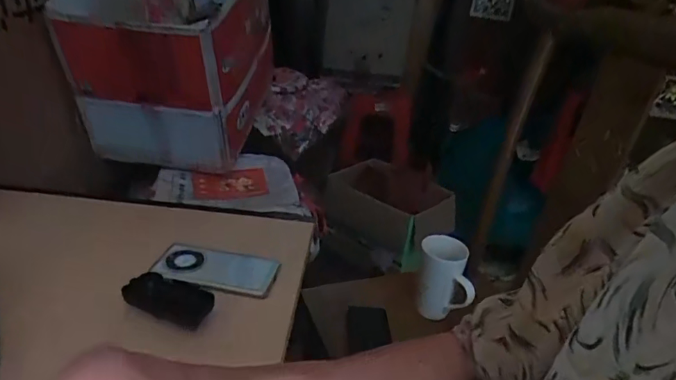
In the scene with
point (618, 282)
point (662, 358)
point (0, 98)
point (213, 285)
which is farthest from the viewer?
point (0, 98)

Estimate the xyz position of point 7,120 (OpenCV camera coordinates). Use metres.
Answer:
(-0.748, -0.157, 1.121)

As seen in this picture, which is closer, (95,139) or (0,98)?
(0,98)

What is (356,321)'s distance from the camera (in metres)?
0.91

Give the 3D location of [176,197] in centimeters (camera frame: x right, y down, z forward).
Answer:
(-39.9, 1.9, 122.0)

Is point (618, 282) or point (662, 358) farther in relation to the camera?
point (618, 282)

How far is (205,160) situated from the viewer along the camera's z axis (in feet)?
4.07

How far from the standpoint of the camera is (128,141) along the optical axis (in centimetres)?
117.8

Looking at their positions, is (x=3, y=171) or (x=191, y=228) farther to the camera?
(x=3, y=171)

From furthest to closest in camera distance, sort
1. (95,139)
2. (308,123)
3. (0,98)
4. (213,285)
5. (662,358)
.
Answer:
(308,123) → (95,139) → (0,98) → (213,285) → (662,358)

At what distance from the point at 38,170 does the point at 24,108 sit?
194mm

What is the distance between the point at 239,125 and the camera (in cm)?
139.0

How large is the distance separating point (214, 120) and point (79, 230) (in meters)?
0.42

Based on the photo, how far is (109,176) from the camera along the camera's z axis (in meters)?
1.28

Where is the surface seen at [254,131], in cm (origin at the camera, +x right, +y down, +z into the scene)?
(-24.3, -17.0, 143.1)

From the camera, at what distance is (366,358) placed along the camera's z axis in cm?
33.1

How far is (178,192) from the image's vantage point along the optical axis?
47.73 inches

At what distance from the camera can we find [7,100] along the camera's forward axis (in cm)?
107.3

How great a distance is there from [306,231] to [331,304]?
0.15 m

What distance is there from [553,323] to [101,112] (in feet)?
3.57

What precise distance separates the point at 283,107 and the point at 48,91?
0.64 meters

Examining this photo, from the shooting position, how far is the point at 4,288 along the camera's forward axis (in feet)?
2.59

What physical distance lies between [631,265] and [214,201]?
3.662 ft
